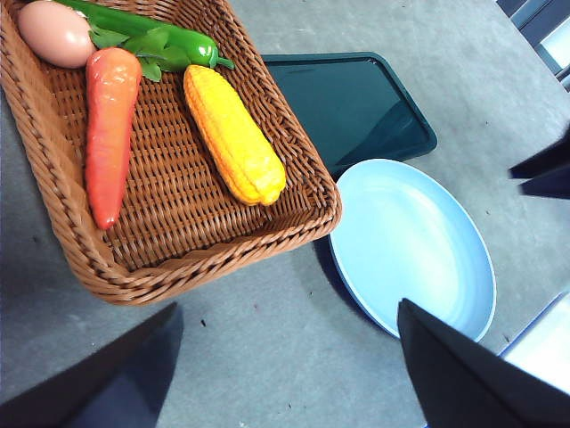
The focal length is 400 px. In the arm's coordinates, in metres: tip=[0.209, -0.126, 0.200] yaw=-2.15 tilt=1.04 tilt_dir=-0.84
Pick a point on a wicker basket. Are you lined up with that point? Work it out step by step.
Wicker basket: at (183, 232)
Spot straight below the gripper: (181, 415)
Error right in the picture ~ -0.023 m
Error up in the picture ~ 0.119 m
Picture right, in the arm's axes = (cos(yaw), sin(yaw)) = (cos(-2.15), sin(-2.15)) = (-0.547, -0.837)
Picture up, in the arm's axes = (-sin(yaw), cos(yaw)) = (0.837, -0.547)
Move = error right * picture right + error up * picture up = -0.023 * (-0.547, -0.837) + 0.119 * (0.837, -0.547) = (0.112, -0.046) m
New position = tip + move = (0.209, -0.126) + (0.112, -0.046) = (0.321, -0.172) m
Length of the move = sqrt(0.112**2 + (-0.046)**2) = 0.121 m
Lined up (within 0.02 m)? 0.121 >= 0.02, so no
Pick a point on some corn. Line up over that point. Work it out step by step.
Corn: at (248, 164)
Spot straight below the gripper: (181, 415)
Error right in the picture ~ 0.012 m
Error up in the picture ~ 0.163 m
Picture right, in the arm's axes = (cos(yaw), sin(yaw)) = (cos(-2.15), sin(-2.15)) = (-0.547, -0.837)
Picture up, in the arm's axes = (-sin(yaw), cos(yaw)) = (0.837, -0.547)
Move = error right * picture right + error up * picture up = 0.012 * (-0.547, -0.837) + 0.163 * (0.837, -0.547) = (0.130, -0.099) m
New position = tip + move = (0.209, -0.126) + (0.130, -0.099) = (0.339, -0.225) m
Length of the move = sqrt(0.130**2 + (-0.099)**2) = 0.163 m
Lined up before moving (within 0.02 m)? 0.163 >= 0.02, so no
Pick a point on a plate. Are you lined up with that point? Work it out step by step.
Plate: at (404, 240)
Spot straight below the gripper: (181, 415)
Error right in the picture ~ 0.205 m
Error up in the picture ~ 0.178 m
Picture right, in the arm's axes = (cos(yaw), sin(yaw)) = (cos(-2.15), sin(-2.15)) = (-0.547, -0.837)
Picture up, in the arm's axes = (-sin(yaw), cos(yaw)) = (0.837, -0.547)
Move = error right * picture right + error up * picture up = 0.205 * (-0.547, -0.837) + 0.178 * (0.837, -0.547) = (0.037, -0.269) m
New position = tip + move = (0.209, -0.126) + (0.037, -0.269) = (0.246, -0.395) m
Length of the move = sqrt(0.037**2 + (-0.269)**2) = 0.272 m
Lined up (within 0.02 m)? 0.272 >= 0.02, so no
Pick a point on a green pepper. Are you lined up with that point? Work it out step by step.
Green pepper: at (200, 49)
Spot straight below the gripper: (181, 415)
Error right in the picture ~ -0.039 m (as if seen from straight overhead; perspective puts the point's pixel right of the landing spot)
Error up in the picture ~ 0.273 m
Picture right, in the arm's axes = (cos(yaw), sin(yaw)) = (cos(-2.15), sin(-2.15)) = (-0.547, -0.837)
Picture up, in the arm's axes = (-sin(yaw), cos(yaw)) = (0.837, -0.547)
Move = error right * picture right + error up * picture up = -0.039 * (-0.547, -0.837) + 0.273 * (0.837, -0.547) = (0.250, -0.117) m
New position = tip + move = (0.209, -0.126) + (0.250, -0.117) = (0.459, -0.243) m
Length of the move = sqrt(0.250**2 + (-0.117)**2) = 0.276 m
Lined up (within 0.02 m)? 0.276 >= 0.02, so no
